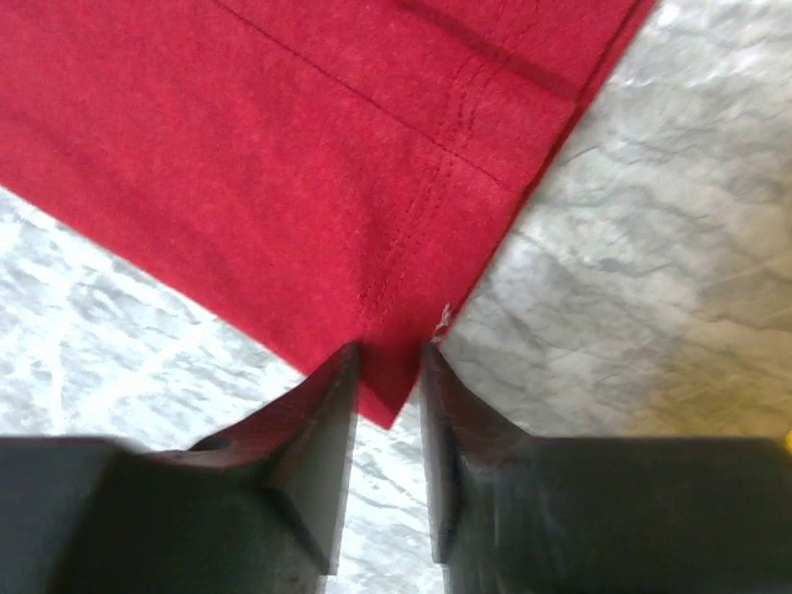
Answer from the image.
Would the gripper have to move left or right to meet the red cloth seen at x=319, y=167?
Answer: left
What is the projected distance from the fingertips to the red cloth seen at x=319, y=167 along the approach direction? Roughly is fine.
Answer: 3 centimeters
